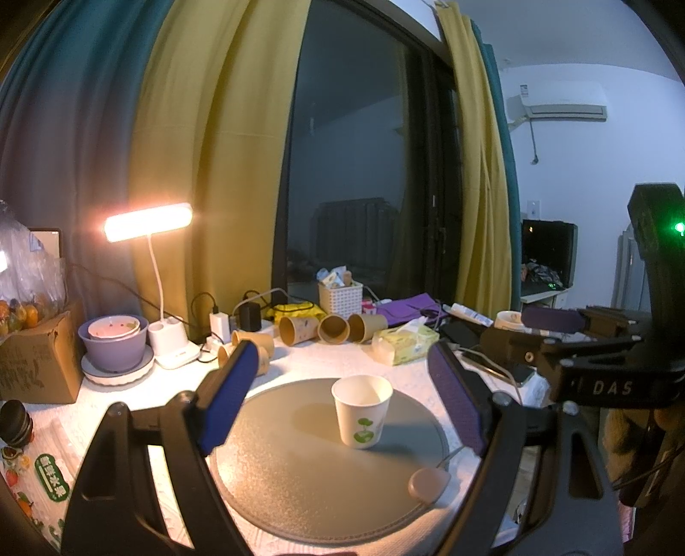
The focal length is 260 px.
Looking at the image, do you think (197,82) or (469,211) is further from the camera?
(469,211)

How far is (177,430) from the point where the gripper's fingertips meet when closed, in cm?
8.9

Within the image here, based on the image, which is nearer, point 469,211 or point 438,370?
point 438,370

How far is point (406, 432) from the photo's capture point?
31.1 cm

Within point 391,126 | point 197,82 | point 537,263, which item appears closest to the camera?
point 197,82

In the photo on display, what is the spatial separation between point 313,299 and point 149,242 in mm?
569

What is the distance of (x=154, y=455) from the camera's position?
210mm

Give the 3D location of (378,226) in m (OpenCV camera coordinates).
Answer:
(0.159, -0.214, 1.103)

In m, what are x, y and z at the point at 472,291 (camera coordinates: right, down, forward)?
(0.633, 0.072, 1.152)

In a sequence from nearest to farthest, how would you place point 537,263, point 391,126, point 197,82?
point 197,82 → point 391,126 → point 537,263

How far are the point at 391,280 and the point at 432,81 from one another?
1.129m

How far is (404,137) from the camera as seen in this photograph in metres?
1.164

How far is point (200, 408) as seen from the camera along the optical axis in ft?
0.226

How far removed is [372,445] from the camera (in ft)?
0.940

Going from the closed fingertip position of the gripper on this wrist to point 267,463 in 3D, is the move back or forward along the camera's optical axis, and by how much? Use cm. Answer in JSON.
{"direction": "forward", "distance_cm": 11.8}

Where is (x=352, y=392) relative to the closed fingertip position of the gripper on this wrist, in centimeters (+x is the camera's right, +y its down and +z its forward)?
(1.5, 11.6, 18.9)

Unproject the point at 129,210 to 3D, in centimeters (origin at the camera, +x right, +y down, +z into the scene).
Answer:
(-41.6, -13.1, 38.1)

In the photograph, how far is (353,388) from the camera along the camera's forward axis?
0.321m

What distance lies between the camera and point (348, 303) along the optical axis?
27.75 inches

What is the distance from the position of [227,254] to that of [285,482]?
489 millimetres

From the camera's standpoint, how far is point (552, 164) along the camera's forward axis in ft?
4.830

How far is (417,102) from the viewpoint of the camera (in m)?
1.161

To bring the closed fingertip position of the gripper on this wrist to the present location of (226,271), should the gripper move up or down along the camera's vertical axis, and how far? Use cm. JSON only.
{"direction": "up", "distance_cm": 4.7}

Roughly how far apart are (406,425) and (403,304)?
479 millimetres

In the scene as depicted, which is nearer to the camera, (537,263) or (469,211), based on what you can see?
(469,211)

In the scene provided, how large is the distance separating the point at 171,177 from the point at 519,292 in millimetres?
1385

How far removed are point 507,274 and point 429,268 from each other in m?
0.403
